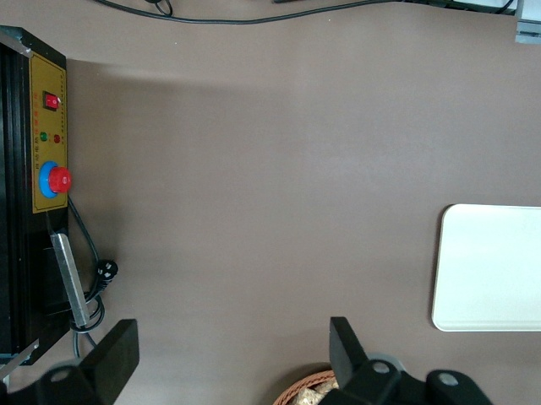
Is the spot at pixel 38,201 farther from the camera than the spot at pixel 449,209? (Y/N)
N.
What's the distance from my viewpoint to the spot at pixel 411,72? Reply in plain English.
The estimated depth of the spot at pixel 411,72 from the camera is 0.597 metres.
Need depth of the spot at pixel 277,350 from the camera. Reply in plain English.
The camera depth at the spot at pixel 277,350 is 0.636 metres.
